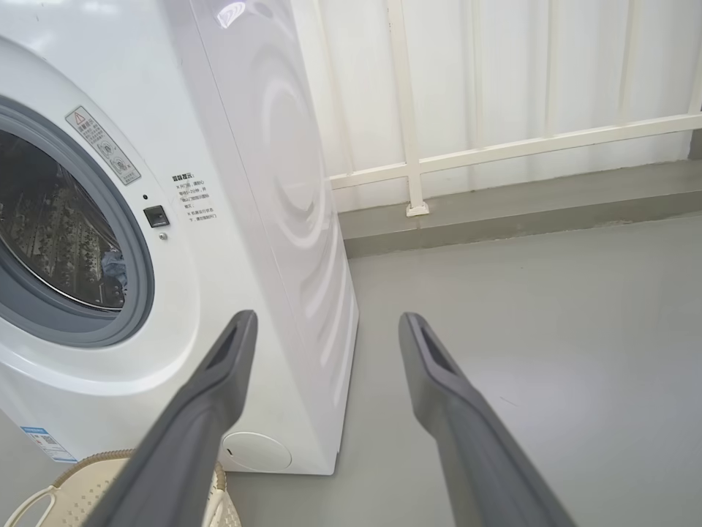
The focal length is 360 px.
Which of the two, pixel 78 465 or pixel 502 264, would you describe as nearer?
pixel 78 465

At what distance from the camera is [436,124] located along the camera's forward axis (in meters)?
1.060

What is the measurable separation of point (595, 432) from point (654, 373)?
0.164 meters

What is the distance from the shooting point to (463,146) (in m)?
1.086

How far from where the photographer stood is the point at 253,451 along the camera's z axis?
0.505m

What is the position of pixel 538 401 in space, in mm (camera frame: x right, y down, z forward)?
(301, 223, 601)

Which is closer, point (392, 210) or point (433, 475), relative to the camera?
point (433, 475)

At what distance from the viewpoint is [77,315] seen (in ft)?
1.608

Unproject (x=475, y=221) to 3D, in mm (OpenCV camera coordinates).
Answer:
(368, -125, 1099)

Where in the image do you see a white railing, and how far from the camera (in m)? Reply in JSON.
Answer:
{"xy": [510, 151], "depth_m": 1.037}

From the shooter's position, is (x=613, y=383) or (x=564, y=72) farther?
(x=564, y=72)

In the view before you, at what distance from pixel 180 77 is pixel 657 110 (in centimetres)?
124.6

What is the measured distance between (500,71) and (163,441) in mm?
1160

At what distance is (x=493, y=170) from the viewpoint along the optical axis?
1191 mm

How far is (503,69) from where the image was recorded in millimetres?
984

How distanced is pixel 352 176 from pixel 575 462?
814mm

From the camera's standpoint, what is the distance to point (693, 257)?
847 mm

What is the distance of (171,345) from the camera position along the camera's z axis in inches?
17.20
